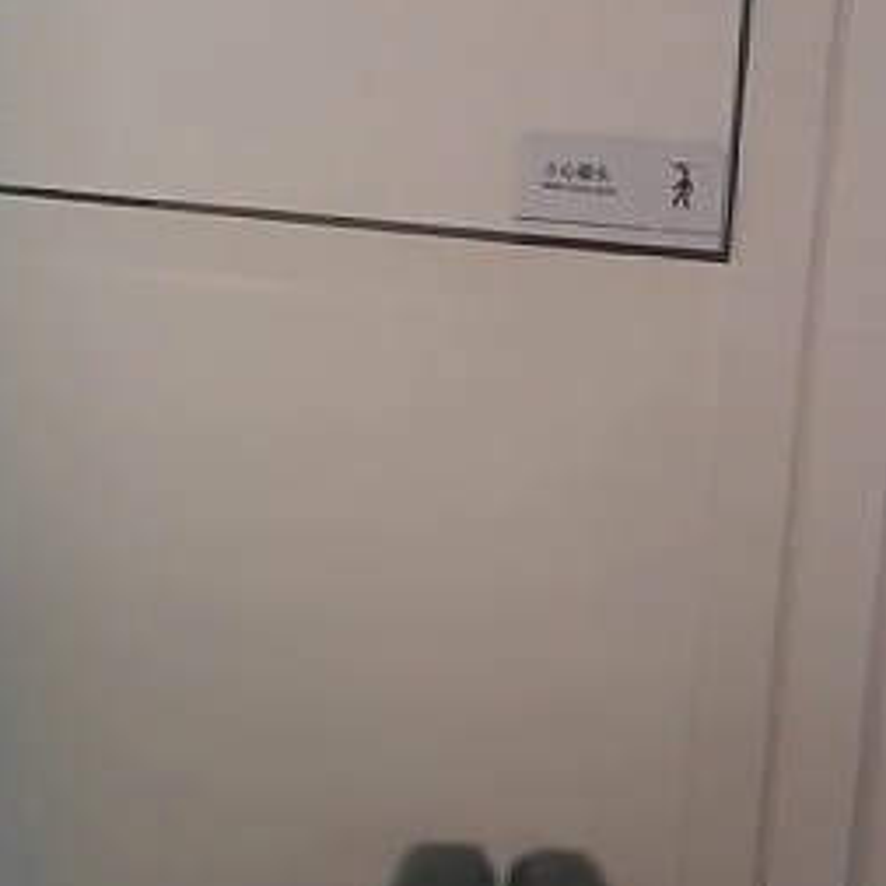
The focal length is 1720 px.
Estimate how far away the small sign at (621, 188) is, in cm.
115.8
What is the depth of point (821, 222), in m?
1.103
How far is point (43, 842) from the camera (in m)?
1.599
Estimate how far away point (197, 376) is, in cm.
138.0
